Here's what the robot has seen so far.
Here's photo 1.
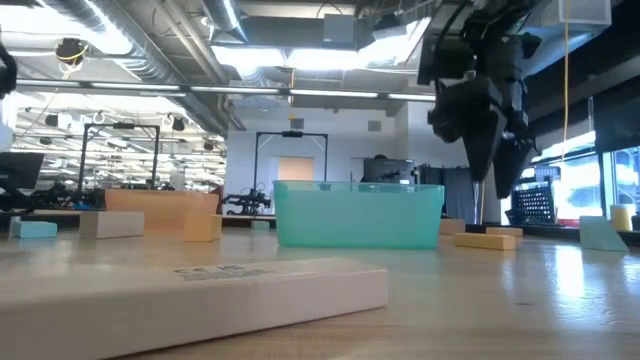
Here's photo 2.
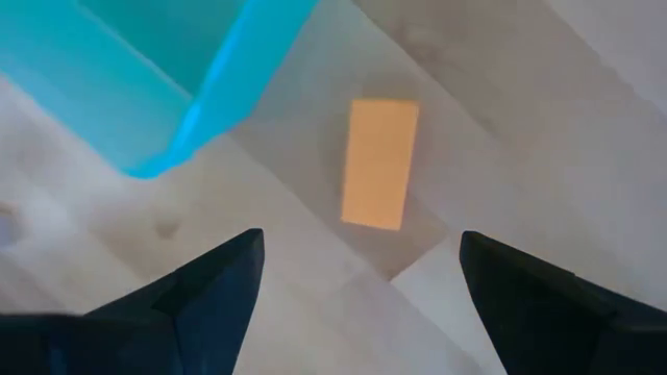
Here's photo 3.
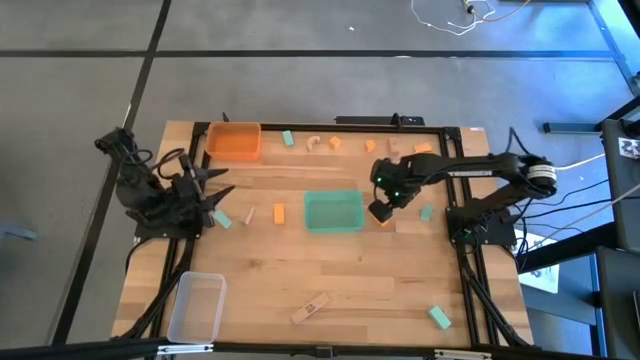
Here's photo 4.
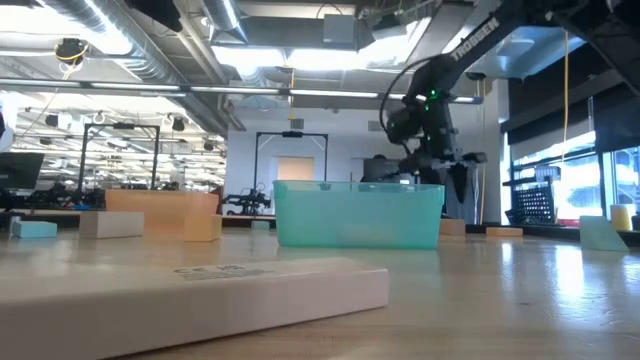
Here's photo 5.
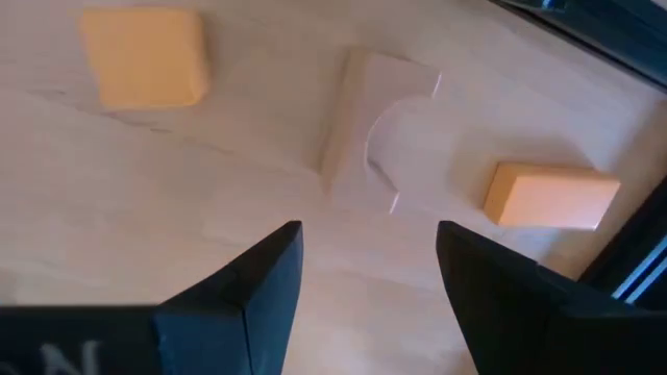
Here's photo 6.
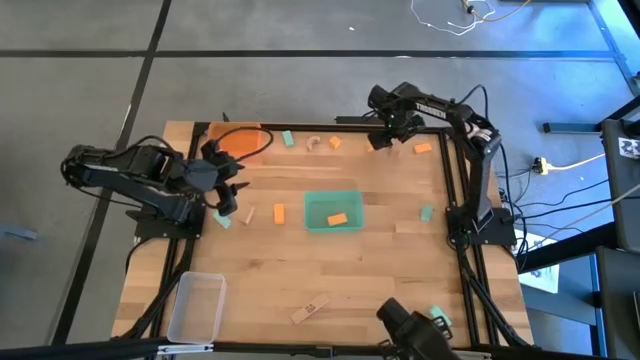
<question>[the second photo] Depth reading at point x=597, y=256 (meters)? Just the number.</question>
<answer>0.157</answer>
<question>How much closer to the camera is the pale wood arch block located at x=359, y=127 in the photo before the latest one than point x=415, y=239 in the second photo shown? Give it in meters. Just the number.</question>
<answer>0.035</answer>
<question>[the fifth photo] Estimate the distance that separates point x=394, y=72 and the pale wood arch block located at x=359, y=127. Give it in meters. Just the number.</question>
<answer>0.026</answer>
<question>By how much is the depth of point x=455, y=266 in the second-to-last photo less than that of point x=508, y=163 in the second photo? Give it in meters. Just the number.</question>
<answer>0.065</answer>
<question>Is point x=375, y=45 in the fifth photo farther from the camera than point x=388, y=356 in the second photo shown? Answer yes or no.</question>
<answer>no</answer>
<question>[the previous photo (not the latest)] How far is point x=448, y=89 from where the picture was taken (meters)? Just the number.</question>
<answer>0.147</answer>
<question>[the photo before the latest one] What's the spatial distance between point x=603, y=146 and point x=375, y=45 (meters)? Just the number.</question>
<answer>0.127</answer>
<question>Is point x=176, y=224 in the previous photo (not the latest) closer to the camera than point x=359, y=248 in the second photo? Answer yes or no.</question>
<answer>yes</answer>
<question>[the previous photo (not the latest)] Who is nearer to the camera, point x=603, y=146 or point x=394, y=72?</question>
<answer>point x=394, y=72</answer>
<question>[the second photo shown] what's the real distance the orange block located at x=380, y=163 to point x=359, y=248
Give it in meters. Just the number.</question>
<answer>0.055</answer>
